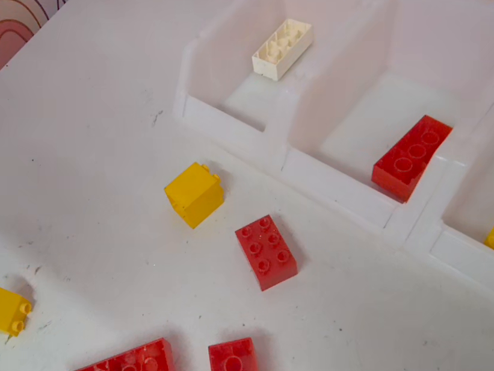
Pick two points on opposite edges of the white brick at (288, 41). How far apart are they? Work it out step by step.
Physical size ≈ 7.6 cm
Opposite edges: (260, 74), (305, 22)
Size in pixels = √((305 − 260)² + (74 − 22)²) = 69 px
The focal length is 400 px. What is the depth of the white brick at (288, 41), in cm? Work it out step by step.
Distance from the camera = focal length × physical size ÷ size in pixels = 400 × 7.6 ÷ 69 = 44.1 cm
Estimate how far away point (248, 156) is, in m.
0.36
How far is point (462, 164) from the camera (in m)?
0.25
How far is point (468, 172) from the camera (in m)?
0.25
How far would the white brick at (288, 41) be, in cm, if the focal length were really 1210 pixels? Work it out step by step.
Distance from the camera = focal length × physical size ÷ size in pixels = 1210 × 7.6 ÷ 69 = 133.3 cm
